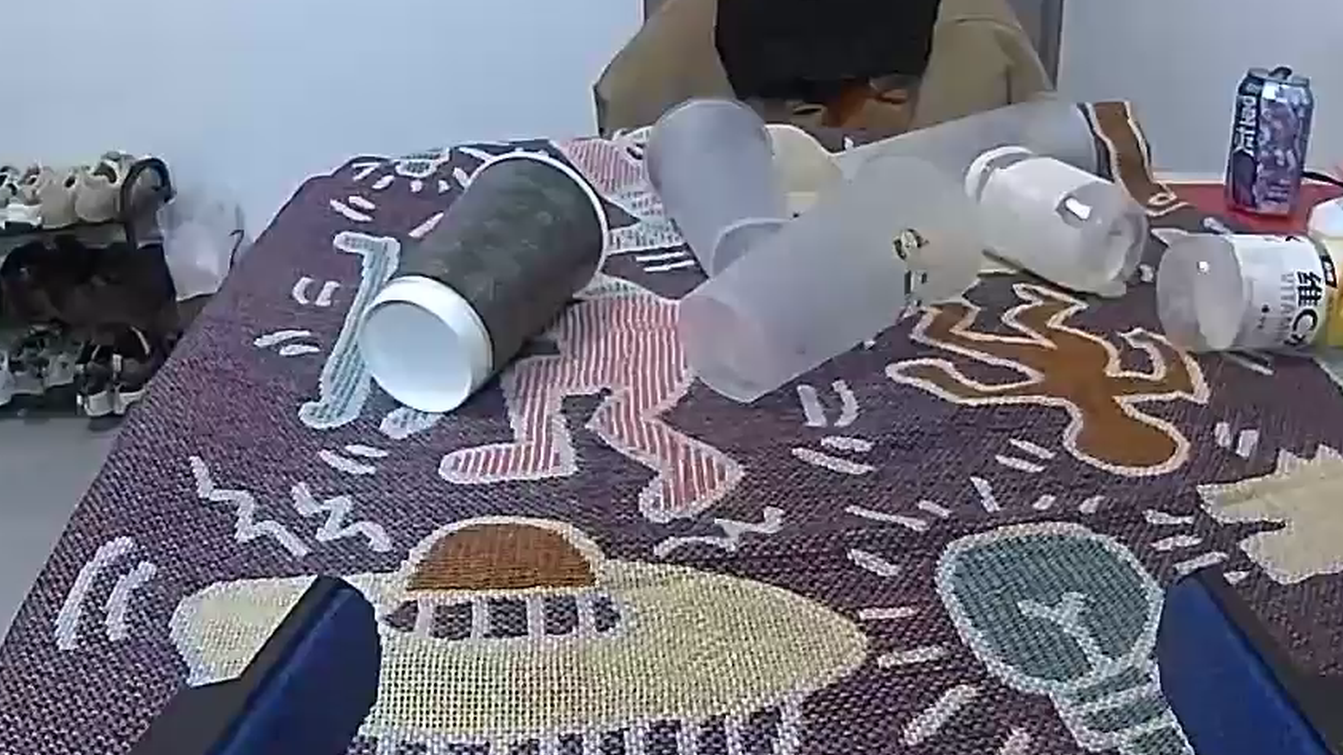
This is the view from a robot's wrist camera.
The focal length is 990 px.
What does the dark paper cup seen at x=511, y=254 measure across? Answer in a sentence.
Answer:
Side to side, the width of the dark paper cup seen at x=511, y=254 is about 7.1 cm.
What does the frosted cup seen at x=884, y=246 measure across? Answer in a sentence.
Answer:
Side to side, the width of the frosted cup seen at x=884, y=246 is about 6.8 cm.
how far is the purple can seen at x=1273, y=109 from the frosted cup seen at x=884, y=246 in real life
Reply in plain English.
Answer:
Straight-line distance, the frosted cup seen at x=884, y=246 to the purple can seen at x=1273, y=109: 42.7 cm.
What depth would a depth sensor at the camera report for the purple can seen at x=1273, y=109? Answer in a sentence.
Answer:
In this image, the depth of the purple can seen at x=1273, y=109 is roughly 69.3 cm.
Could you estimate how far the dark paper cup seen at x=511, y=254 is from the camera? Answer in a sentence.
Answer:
The z-distance from the camera to the dark paper cup seen at x=511, y=254 is 45.9 cm.
